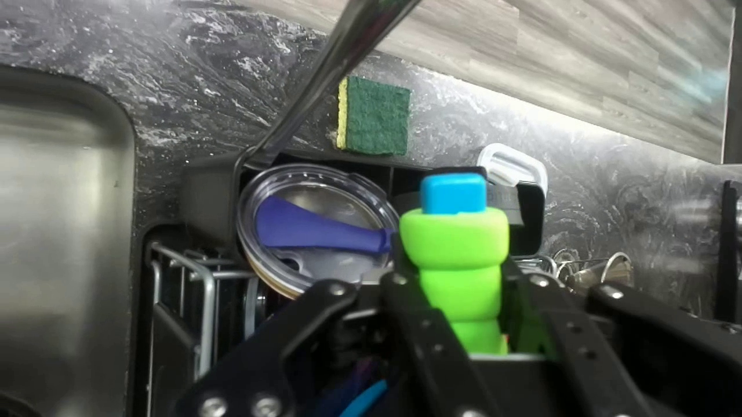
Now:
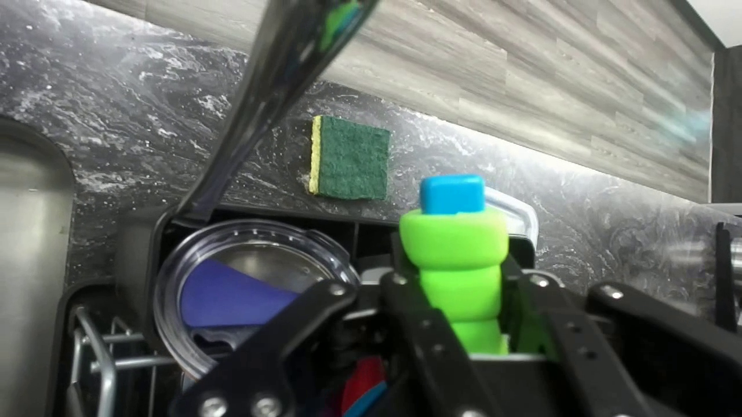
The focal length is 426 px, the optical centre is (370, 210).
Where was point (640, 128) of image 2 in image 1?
[654, 88]
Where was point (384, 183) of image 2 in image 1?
[404, 140]
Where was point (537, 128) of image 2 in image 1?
[548, 89]
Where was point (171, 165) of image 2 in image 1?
[216, 122]
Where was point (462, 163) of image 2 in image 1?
[477, 121]
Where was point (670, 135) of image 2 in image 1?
[685, 96]
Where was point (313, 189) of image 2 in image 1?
[340, 144]
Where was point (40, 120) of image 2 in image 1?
[105, 81]
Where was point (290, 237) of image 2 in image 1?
[334, 179]
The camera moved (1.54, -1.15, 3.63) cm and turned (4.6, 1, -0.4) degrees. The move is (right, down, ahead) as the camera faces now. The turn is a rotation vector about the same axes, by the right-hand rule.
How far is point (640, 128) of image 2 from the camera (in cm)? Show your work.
In image 1: (654, 88)
Lens distortion: small
Corrected for the turn = (654, 88) rotated by (-4.6, -1, 0.4) degrees = (639, 127)
Shift in x = 639 - 640 = -1 px, too small to triangulate
Depth ≈ 358.0 cm
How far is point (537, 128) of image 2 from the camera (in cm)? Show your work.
In image 1: (548, 89)
Lens distortion: small
Corrected for the turn = (548, 89) rotated by (-4.6, -1, 0.4) degrees = (537, 127)
Shift in y = 127 - 128 = -1 px, too small to triangulate
Depth ≈ 250.2 cm
